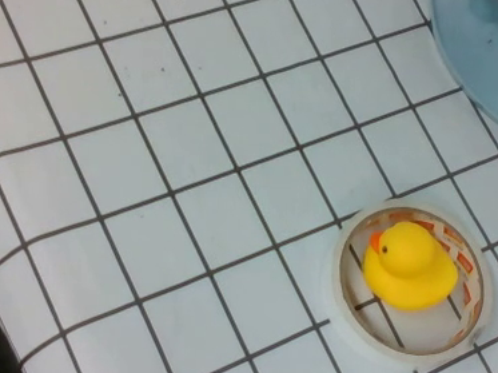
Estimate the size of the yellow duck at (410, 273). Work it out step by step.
Real size ≈ 4.8 cm
Edges: (380, 233), (433, 304)
Size in pixels = √((433 − 380)² + (304 − 233)²) = 89 px
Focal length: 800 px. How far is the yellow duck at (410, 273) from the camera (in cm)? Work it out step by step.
Depth = focal length × real size ÷ size in pixels = 800 × 4.8 ÷ 89 = 43.1 cm
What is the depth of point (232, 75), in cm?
46.4
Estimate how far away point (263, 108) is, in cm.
46.1
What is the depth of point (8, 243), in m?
0.41
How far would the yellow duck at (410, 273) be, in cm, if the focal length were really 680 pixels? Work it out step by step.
Depth = focal length × real size ÷ size in pixels = 680 × 4.8 ÷ 89 = 36.7 cm
